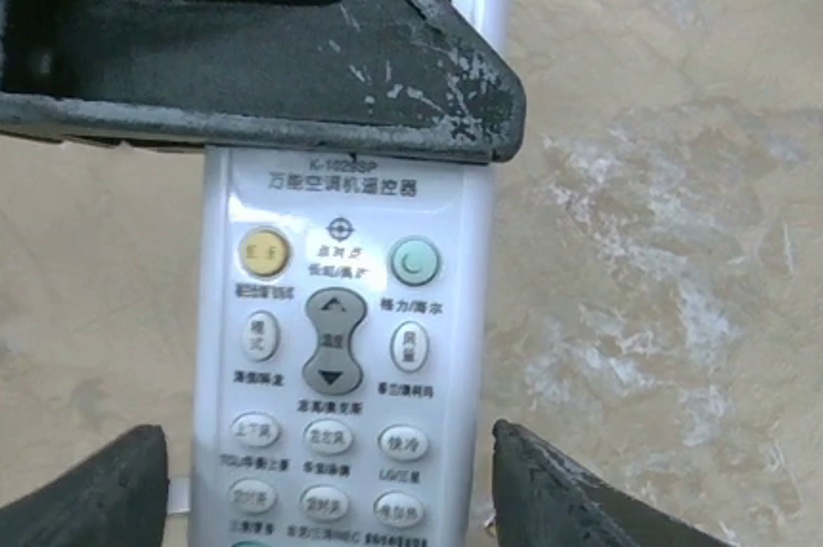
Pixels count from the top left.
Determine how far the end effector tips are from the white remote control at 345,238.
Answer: Estimated at 3.8 centimetres.
